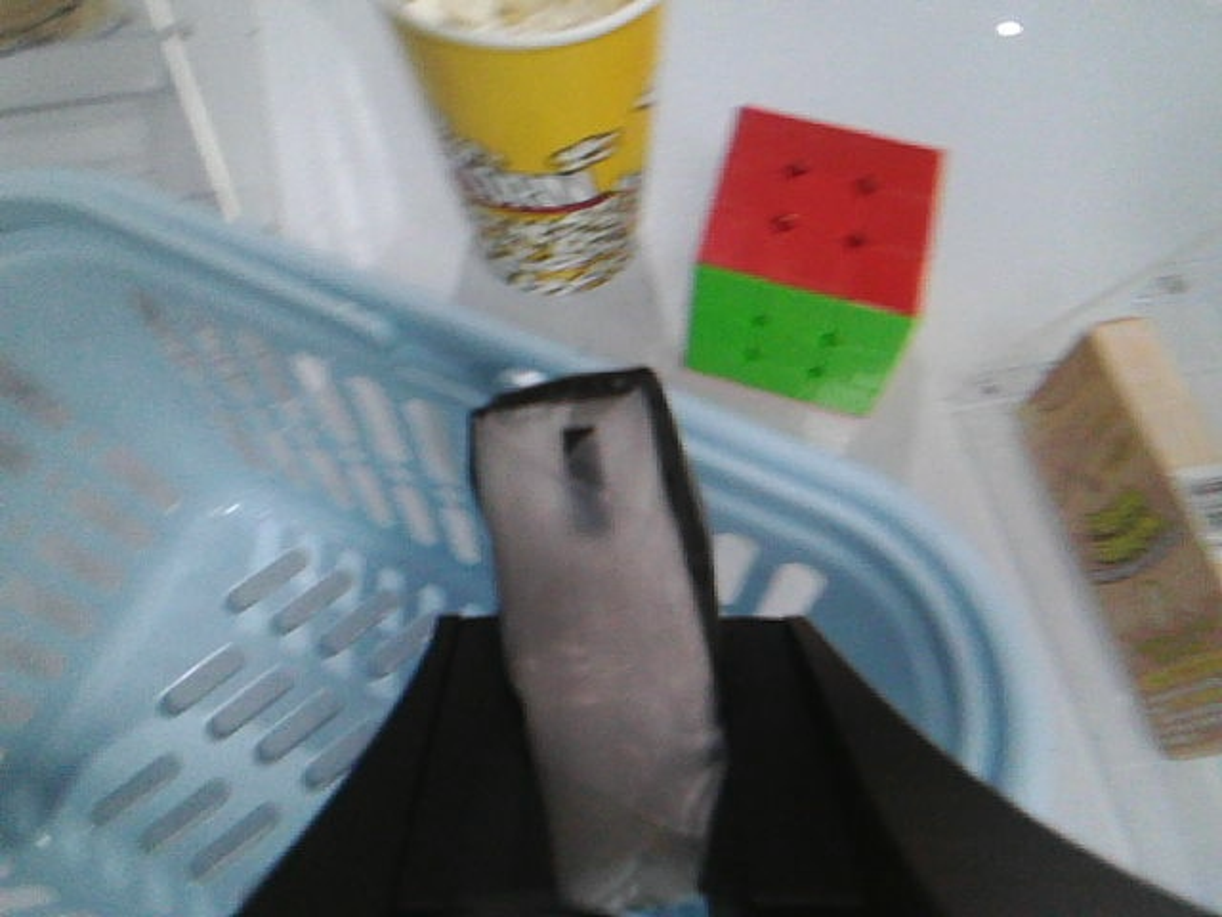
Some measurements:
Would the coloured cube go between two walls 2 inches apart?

no

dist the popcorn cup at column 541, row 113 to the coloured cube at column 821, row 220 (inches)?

4.7

